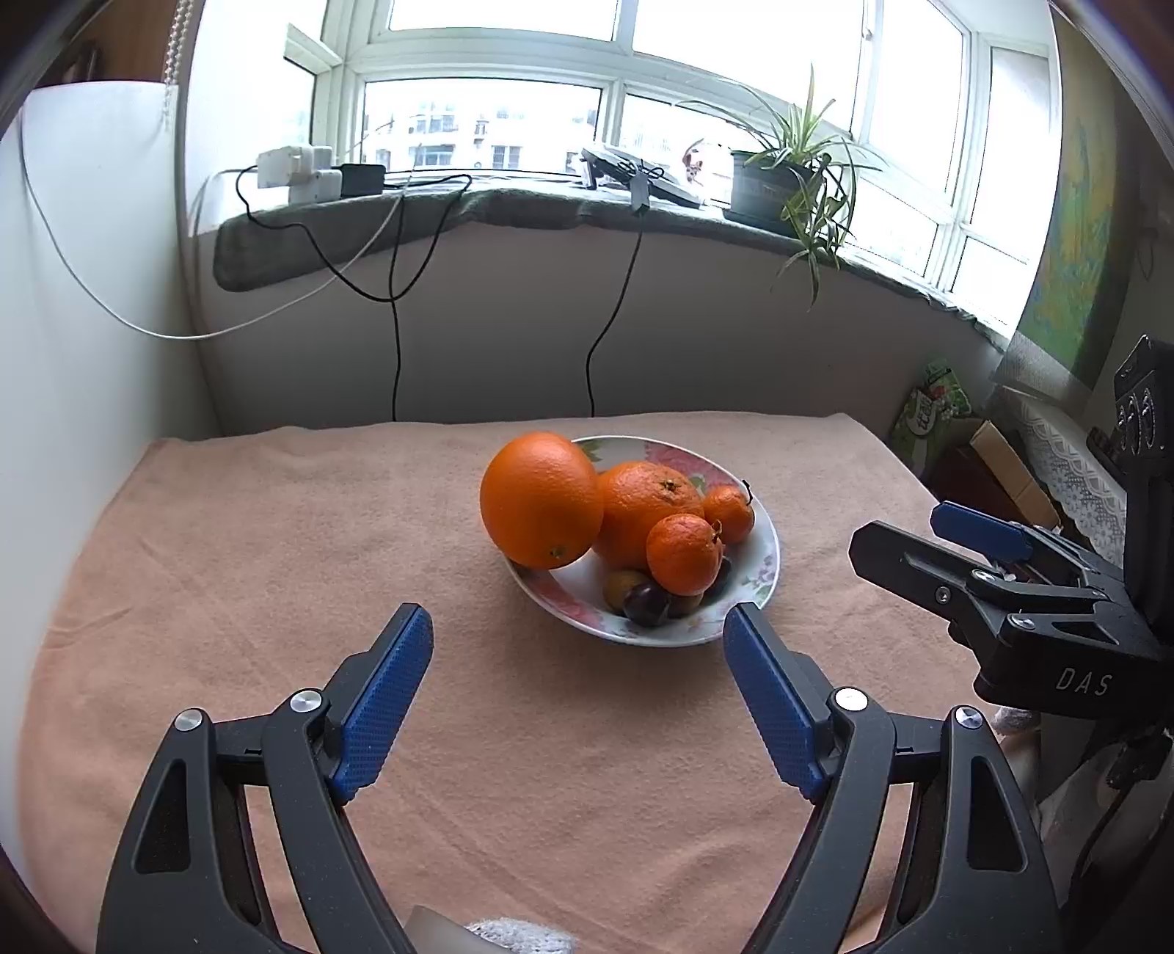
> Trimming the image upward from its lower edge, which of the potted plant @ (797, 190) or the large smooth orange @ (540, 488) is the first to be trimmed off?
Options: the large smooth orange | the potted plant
the large smooth orange
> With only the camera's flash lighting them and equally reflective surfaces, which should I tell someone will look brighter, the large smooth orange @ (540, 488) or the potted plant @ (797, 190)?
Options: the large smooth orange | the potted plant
the large smooth orange
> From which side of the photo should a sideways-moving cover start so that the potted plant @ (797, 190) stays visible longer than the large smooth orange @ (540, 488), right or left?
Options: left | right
left
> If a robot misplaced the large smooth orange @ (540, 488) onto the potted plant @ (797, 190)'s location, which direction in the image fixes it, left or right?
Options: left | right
left
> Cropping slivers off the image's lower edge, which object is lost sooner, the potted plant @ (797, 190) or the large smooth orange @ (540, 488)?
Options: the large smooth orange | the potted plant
the large smooth orange
